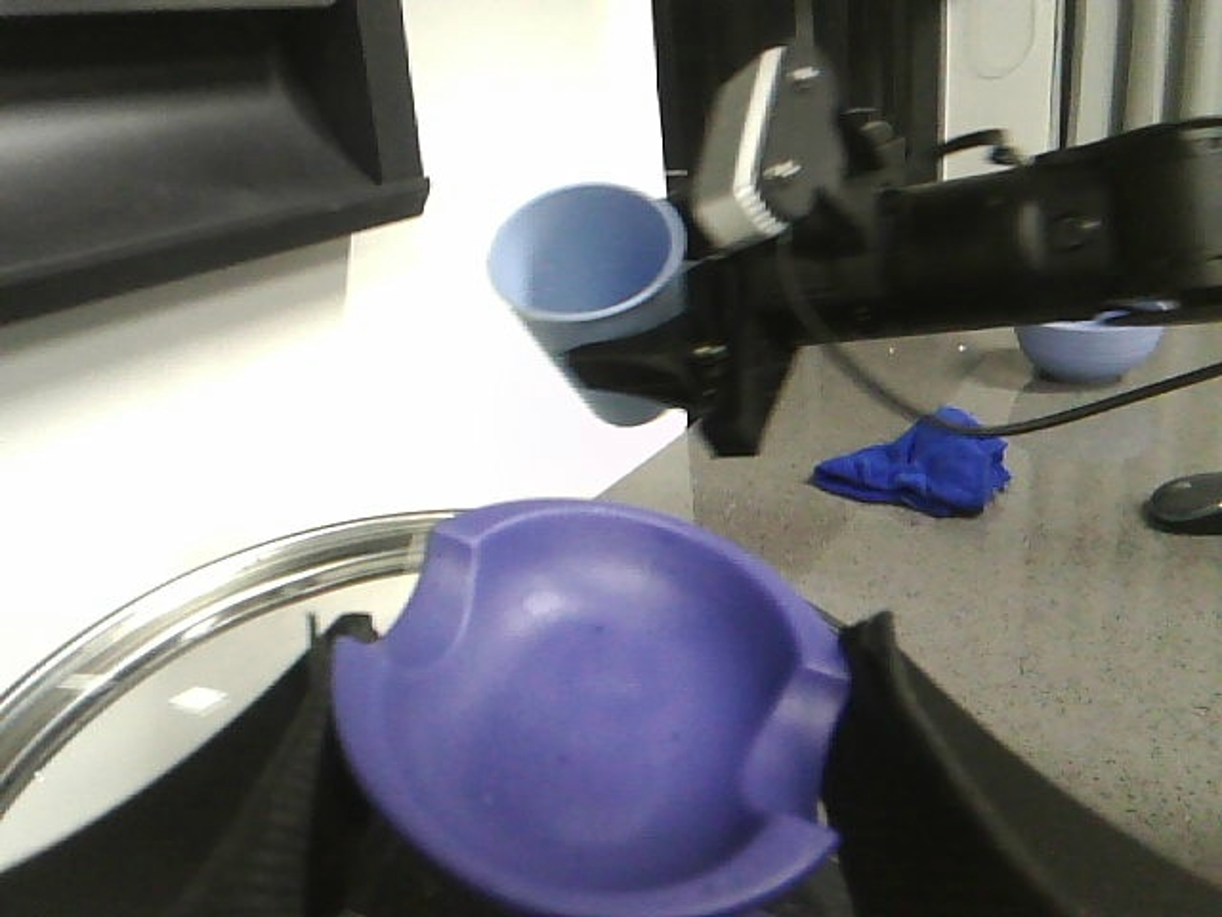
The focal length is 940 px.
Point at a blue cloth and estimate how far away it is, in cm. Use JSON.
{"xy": [917, 461], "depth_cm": 82.2}
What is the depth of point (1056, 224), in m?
0.314
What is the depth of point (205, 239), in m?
0.446
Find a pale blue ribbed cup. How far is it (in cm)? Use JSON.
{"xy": [583, 268], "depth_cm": 42.7}
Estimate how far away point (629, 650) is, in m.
0.122
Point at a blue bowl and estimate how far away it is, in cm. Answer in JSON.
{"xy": [1093, 344], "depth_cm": 95.8}
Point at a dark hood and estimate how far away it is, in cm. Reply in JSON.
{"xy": [193, 134], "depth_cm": 47.1}
